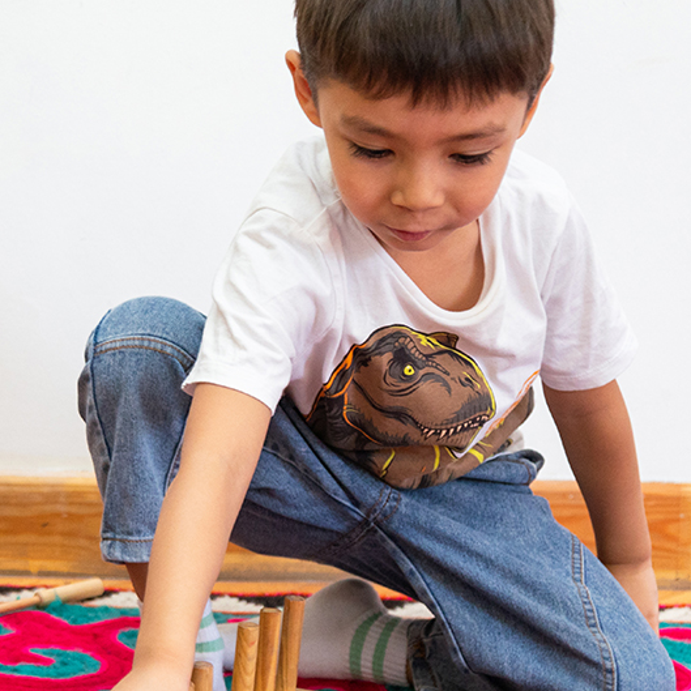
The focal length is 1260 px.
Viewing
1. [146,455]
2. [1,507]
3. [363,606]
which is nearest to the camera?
[146,455]

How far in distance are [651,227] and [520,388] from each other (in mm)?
455

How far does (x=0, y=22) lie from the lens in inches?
49.8

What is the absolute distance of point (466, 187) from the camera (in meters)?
0.80

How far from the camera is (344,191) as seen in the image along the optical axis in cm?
82

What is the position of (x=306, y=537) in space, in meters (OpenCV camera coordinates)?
(-0.03, 0.15, 1.01)

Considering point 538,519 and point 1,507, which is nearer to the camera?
point 538,519

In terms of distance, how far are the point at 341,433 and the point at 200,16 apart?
53 centimetres

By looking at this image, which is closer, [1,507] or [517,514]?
[517,514]

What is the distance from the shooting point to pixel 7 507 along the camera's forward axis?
4.28 ft

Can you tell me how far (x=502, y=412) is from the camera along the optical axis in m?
1.02

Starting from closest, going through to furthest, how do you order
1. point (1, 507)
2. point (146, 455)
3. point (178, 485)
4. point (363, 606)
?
point (178, 485), point (146, 455), point (363, 606), point (1, 507)

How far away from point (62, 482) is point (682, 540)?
677 millimetres

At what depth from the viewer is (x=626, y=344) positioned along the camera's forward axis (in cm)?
105

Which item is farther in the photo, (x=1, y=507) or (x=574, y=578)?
(x=1, y=507)

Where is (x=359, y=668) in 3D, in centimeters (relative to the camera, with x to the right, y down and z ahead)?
(1, 27, 105)

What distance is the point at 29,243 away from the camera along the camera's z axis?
129 cm

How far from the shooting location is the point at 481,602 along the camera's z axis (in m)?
1.01

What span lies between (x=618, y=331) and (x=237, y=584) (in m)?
0.52

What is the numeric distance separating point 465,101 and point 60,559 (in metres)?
0.76

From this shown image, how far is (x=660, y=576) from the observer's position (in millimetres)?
1399

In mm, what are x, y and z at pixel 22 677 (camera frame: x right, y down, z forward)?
(-260, 268, 996)

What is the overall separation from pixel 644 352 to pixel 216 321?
0.71 meters
